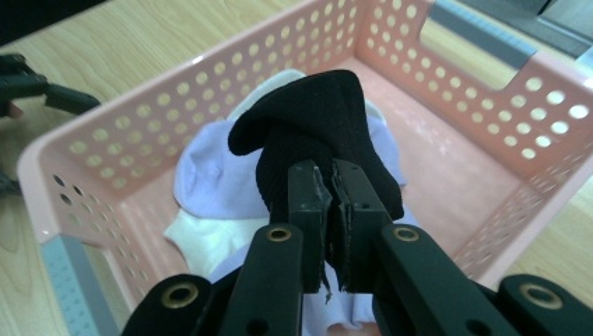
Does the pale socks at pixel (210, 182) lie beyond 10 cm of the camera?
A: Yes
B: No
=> A
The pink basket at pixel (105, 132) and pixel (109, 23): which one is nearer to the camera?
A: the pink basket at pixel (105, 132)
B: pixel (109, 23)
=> A
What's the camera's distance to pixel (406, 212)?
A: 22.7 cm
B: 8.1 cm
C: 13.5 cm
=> A
